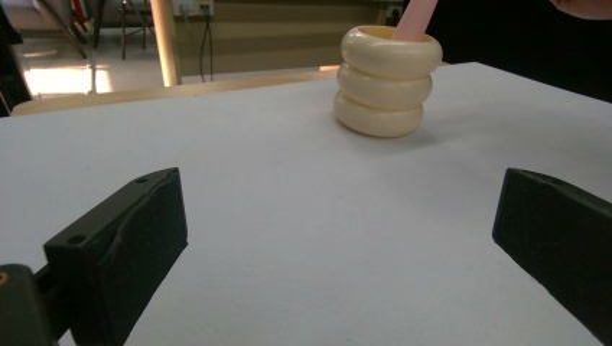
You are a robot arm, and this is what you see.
**Question:** Does the width of the cup exceed 60 mm? True or false?
**Answer:** True.

